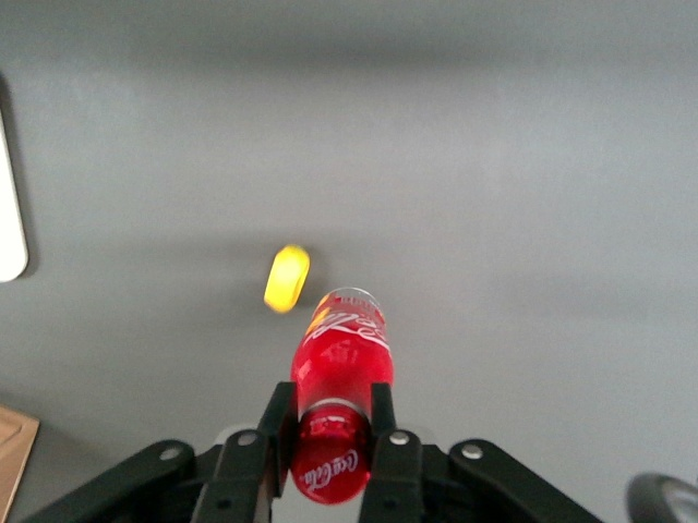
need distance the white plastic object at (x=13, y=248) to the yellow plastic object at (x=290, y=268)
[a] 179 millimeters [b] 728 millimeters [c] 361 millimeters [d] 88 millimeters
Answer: c
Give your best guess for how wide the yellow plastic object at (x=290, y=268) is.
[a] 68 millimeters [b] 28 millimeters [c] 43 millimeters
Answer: c
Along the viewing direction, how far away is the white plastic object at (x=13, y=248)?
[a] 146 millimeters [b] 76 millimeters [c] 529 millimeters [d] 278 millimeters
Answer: c
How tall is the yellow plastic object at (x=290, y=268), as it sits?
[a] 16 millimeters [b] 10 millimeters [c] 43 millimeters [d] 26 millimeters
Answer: c
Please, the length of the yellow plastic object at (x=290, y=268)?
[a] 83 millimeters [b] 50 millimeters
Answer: a
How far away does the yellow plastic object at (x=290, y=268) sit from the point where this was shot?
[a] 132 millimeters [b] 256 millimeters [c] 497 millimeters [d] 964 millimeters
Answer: c
